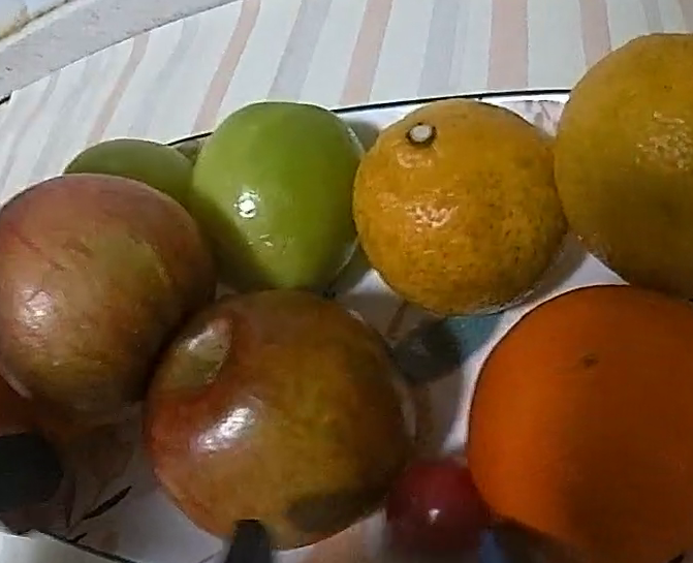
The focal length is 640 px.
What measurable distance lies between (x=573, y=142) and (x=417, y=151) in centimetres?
3.6

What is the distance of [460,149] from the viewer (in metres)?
0.145

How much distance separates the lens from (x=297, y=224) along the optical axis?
0.576 feet

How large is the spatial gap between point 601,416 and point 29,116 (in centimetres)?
41.4

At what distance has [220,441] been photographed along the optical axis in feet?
0.428

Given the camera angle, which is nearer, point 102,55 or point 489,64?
point 489,64

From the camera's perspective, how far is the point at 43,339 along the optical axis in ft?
0.456

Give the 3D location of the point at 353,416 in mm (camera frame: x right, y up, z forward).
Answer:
(1, -29, 134)

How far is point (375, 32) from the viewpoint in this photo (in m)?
0.283

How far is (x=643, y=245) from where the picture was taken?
0.404 ft

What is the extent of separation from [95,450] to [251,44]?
21.6 centimetres

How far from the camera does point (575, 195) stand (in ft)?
0.442

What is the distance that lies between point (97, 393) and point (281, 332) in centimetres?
4.8

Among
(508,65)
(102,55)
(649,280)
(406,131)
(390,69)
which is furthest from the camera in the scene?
(102,55)

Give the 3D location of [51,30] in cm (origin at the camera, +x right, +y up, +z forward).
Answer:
(-19.7, 17.5, 37.5)

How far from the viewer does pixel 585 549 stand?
0.110m

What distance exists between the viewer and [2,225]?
14.7 centimetres

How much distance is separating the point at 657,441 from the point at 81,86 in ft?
1.285

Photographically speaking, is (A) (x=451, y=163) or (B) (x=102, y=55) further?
(B) (x=102, y=55)

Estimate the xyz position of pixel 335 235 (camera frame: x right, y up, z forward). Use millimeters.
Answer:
(-3, 13, 180)

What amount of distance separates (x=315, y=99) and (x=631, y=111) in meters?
0.177

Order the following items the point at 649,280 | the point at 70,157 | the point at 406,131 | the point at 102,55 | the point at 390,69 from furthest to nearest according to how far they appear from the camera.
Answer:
the point at 102,55 > the point at 70,157 > the point at 390,69 > the point at 406,131 > the point at 649,280

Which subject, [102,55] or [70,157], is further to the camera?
[102,55]
